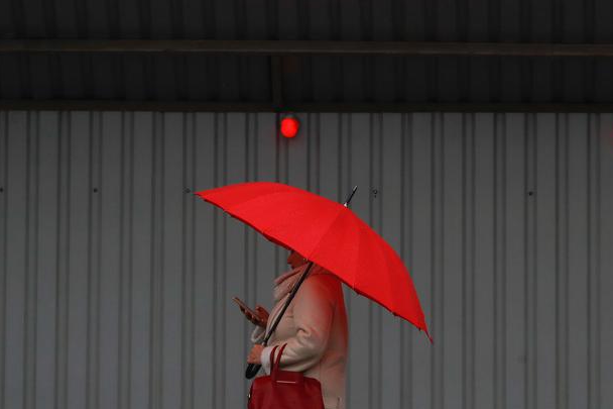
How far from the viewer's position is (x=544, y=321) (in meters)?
18.7

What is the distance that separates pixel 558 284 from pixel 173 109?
3.15 metres

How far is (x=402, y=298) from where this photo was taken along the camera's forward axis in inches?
469

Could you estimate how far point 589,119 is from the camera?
1896cm

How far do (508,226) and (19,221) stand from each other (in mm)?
3665

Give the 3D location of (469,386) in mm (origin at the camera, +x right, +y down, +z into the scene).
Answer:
(1204, 1342, 18707)

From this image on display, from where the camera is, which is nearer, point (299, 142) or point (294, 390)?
point (294, 390)

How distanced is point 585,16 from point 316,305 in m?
6.51

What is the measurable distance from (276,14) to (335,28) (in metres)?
0.45

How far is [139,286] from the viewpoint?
18838 millimetres

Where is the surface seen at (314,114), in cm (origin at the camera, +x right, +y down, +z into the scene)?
(6, -67, 1895)

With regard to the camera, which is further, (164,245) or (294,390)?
(164,245)

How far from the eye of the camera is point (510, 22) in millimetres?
18289

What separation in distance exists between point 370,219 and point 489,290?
1027mm

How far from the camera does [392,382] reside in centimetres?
1869

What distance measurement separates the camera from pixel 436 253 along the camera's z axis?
18785 mm

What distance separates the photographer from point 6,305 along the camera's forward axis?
62.0 feet

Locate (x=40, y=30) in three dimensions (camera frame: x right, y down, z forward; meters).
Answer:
(-1.94, -1.27, 18.48)

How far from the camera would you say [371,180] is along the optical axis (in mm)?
18846

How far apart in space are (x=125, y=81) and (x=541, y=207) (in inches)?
128

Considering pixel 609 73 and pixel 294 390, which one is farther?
pixel 609 73
